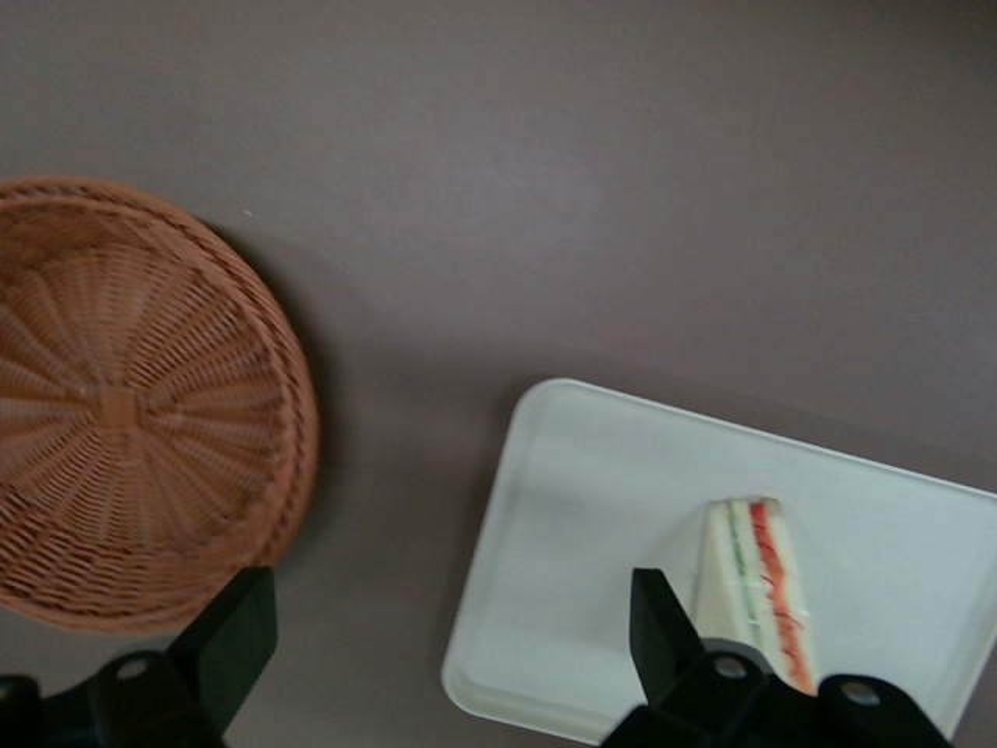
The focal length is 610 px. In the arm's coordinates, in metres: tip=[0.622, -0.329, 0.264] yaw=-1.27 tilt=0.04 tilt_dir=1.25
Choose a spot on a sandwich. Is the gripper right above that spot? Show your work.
Sandwich: pixel (757, 586)
Where the gripper would land: (494, 403)
Gap right in the picture ≈ 0.173 m
Gap up in the picture ≈ -0.117 m
Picture right, in the arm's axes = (cos(yaw), sin(yaw)) = (cos(-1.27), sin(-1.27)) = (0.296, -0.955)
Picture up, in the arm's axes = (-sin(yaw), cos(yaw)) = (0.955, 0.296)
Move = gap right × picture right + gap up × picture up = 0.173 × (0.296, -0.955) + (-0.117) × (0.955, 0.296) = (-0.061, -0.200) m
Target = tip + move = (0.622, -0.329) + (-0.061, -0.200) = (0.561, -0.529) m
Distance to move = √((-0.061)² + (-0.200)²) = 0.209 m
Lined up (within 0.02 m)? 0.209 ≥ 0.02, so no
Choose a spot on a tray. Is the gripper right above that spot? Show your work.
Tray: pixel (594, 529)
Where the gripper would land: (494, 403)
Gap right in the picture ≈ 0.070 m
Gap up in the picture ≈ -0.091 m
Picture right, in the arm's axes = (cos(yaw), sin(yaw)) = (cos(-1.27), sin(-1.27)) = (0.296, -0.955)
Picture up, in the arm's axes = (-sin(yaw), cos(yaw)) = (0.955, 0.296)
Move = gap right × picture right + gap up × picture up = 0.070 × (0.296, -0.955) + (-0.091) × (0.955, 0.296) = (-0.066, -0.094) m
Target = tip + move = (0.622, -0.329) + (-0.066, -0.094) = (0.556, -0.423) m
Distance to move = √((-0.066)² + (-0.094)²) = 0.115 m
Lined up (within 0.02 m)? 0.115 ≥ 0.02, so no
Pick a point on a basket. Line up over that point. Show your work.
Basket: pixel (126, 405)
Where the gripper would land: (494, 403)
Gap right in the picture ≈ -0.253 m
Gap up in the picture ≈ 0.002 m
Picture right, in the arm's axes = (cos(yaw), sin(yaw)) = (cos(-1.27), sin(-1.27)) = (0.296, -0.955)
Picture up, in the arm's axes = (-sin(yaw), cos(yaw)) = (0.955, 0.296)
Move = gap right × picture right + gap up × picture up = -0.253 × (0.296, -0.955) + 0.002 × (0.955, 0.296) = (-0.073, 0.242) m
Target = tip + move = (0.622, -0.329) + (-0.073, 0.242) = (0.549, -0.087) m
Distance to move = √((-0.073)² + 0.242²) = 0.253 m
Lined up before the move (within 0.02 m)? 0.253 ≥ 0.02, so no
